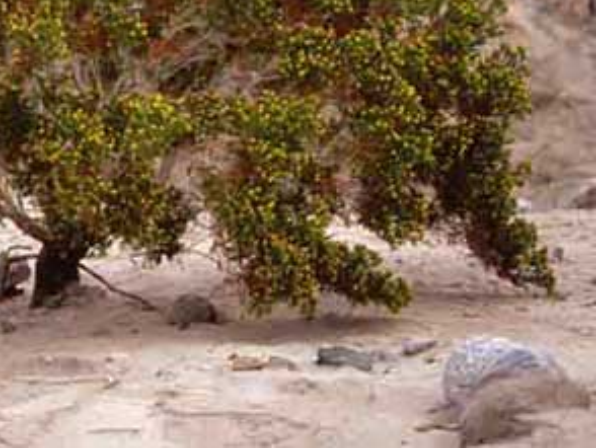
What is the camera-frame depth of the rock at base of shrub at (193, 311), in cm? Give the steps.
Edges: (166, 317), (218, 310)
Actual size across the view ≈ 33.7 cm
Size in pixels = √((218 - 166)² + (317 - 310)²) = 52 px
Focal length ≈ 1840 px
Depth = focal length × actual size / size in pixels = 1840 × 33.7 / 52 = 1192.5 cm
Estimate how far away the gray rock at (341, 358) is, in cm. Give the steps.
Edges: (315, 353), (374, 361)
Actual size across the view ≈ 32.3 cm
Size in pixels = √((374 - 315)² + (361 - 353)²) = 60 px
Depth = focal length × actual size / size in pixels = 1840 × 32.3 / 60 = 990.5 cm
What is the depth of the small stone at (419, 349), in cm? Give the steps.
Edges: (400, 350), (438, 345)
Actual size across the view ≈ 21.5 cm
Size in pixels = √((438 - 400)² + (350 - 345)²) = 38 px
Depth = focal length × actual size / size in pixels = 1840 × 21.5 / 38 = 1041.1 cm
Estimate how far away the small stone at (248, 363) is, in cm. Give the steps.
Edges: (228, 362), (269, 362)
Actual size across the view ≈ 22.7 cm
Size in pixels = 269 - 228 = 41 px
Depth = focal length × actual size / size in pixels = 1840 × 22.7 / 41 = 1018.7 cm
